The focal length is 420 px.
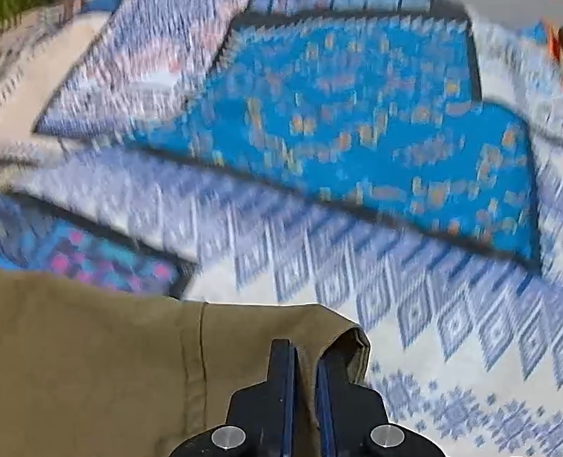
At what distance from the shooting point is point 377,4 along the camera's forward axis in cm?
43.3

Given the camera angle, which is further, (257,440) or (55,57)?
(55,57)

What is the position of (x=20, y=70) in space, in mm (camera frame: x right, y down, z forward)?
(-364, -224, 482)

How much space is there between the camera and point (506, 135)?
0.838 feet

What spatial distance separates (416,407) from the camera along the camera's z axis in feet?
0.57

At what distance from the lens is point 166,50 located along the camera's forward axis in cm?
43.9

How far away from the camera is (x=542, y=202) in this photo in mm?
225

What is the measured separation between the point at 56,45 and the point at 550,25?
80.8cm

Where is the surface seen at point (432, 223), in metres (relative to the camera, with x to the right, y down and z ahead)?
(0.080, -0.003, 0.217)

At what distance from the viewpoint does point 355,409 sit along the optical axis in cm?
9.0

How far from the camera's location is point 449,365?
0.18 m

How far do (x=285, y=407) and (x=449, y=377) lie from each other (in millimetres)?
122

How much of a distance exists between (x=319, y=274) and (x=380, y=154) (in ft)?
0.29

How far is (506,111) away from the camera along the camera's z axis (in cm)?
27.2

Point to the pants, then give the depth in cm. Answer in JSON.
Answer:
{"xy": [1, 400], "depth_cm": 13.3}

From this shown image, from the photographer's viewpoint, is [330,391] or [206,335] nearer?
[330,391]

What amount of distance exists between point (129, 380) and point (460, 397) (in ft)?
0.47

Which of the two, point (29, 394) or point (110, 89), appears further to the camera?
point (110, 89)
